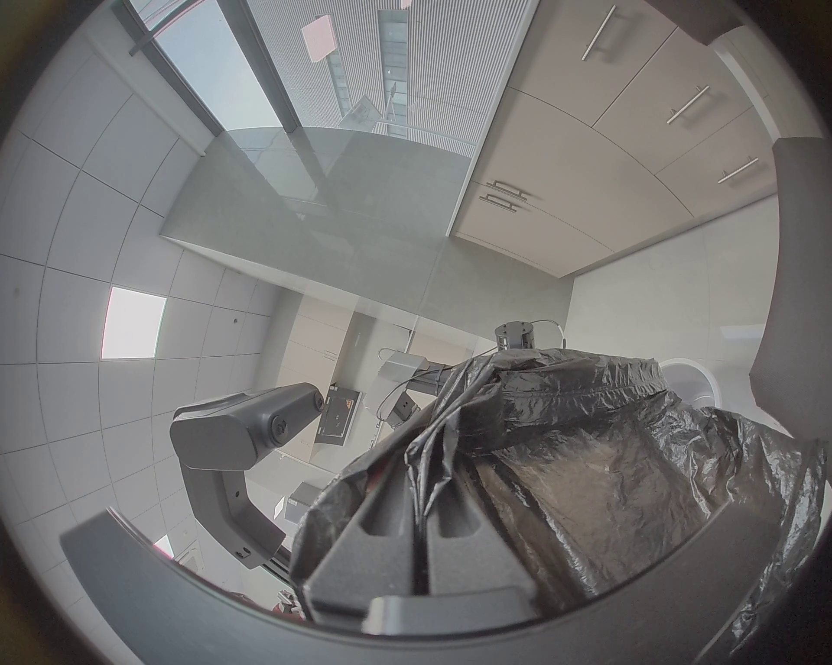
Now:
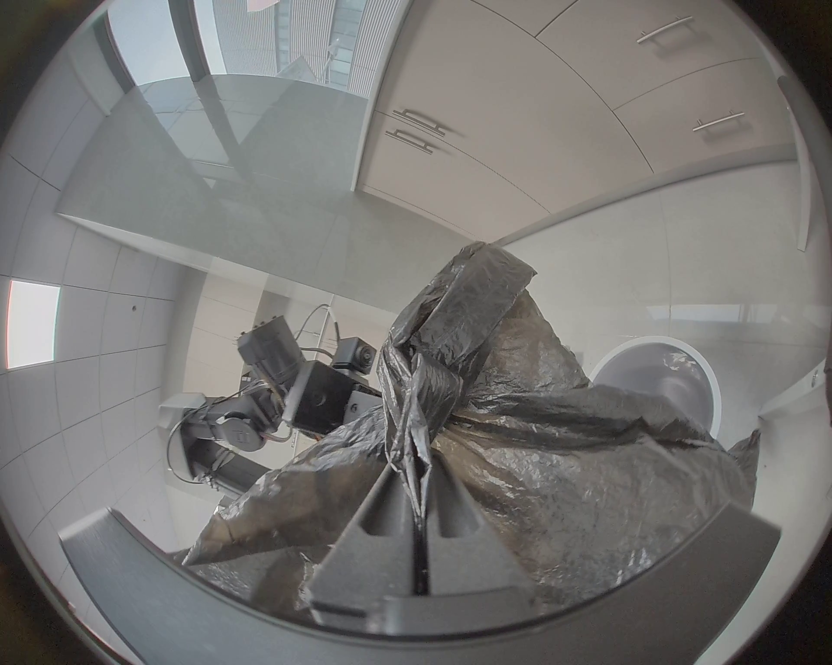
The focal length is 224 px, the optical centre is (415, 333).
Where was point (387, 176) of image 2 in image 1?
[477, 226]
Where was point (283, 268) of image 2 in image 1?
[395, 300]
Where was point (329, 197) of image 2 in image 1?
[428, 242]
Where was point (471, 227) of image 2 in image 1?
[547, 263]
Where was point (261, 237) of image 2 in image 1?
[376, 275]
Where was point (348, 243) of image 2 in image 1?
[446, 280]
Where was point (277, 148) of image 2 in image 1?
[381, 199]
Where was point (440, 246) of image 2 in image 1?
[521, 281]
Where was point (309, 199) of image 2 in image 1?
[413, 244]
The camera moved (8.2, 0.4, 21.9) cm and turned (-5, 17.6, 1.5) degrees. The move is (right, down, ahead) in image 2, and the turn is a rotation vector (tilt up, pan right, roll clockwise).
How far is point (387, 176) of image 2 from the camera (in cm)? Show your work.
Match in image 1: (477, 226)
Lens distortion: too large to triangulate
Estimated depth ~ 73.0 cm
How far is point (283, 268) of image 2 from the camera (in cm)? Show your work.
Match in image 1: (395, 300)
Lens distortion: too large to triangulate
Estimated depth ~ 76.0 cm
